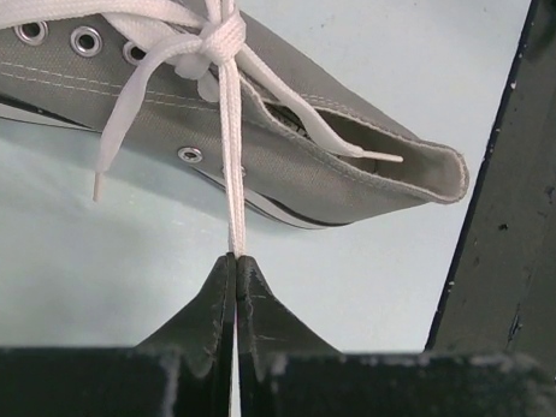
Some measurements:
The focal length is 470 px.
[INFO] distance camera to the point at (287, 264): 9.4 inches
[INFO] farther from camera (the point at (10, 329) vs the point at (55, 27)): the point at (10, 329)
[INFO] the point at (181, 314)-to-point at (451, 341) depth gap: 7.9 inches
